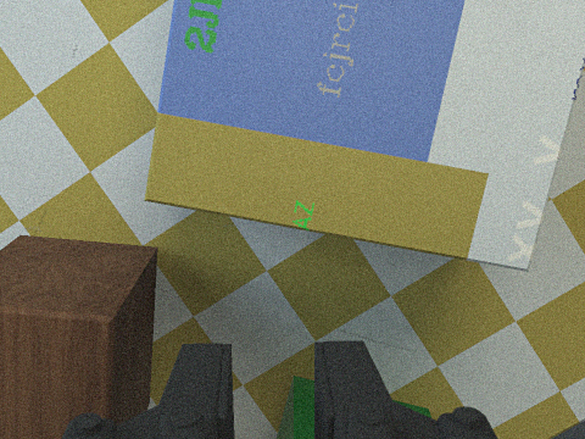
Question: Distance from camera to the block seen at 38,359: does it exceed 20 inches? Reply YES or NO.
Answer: NO

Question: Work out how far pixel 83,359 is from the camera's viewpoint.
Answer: 7.6 inches

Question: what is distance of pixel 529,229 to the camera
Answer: 7.5 inches

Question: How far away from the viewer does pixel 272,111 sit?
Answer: 7.3 inches

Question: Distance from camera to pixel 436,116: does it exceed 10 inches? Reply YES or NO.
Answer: NO

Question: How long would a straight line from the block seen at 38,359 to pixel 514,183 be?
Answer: 4.8 inches

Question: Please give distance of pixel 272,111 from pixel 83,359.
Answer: 3.0 inches

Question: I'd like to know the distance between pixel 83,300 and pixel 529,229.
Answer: 4.3 inches

